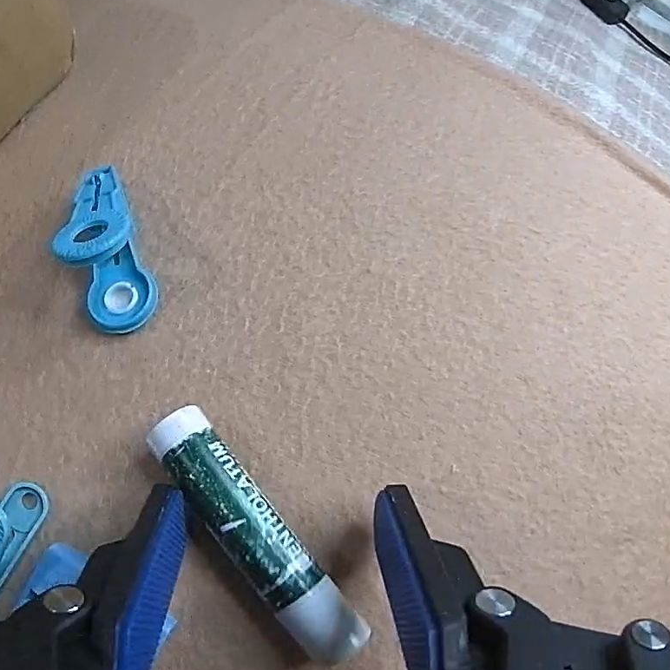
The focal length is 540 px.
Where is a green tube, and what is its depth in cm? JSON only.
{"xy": [250, 531], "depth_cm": 11.5}
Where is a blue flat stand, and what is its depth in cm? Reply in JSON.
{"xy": [55, 569], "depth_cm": 11.6}
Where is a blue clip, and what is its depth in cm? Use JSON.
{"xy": [107, 253], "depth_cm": 12.0}
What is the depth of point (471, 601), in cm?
7.4
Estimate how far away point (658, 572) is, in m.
0.125
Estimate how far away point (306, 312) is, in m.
0.149
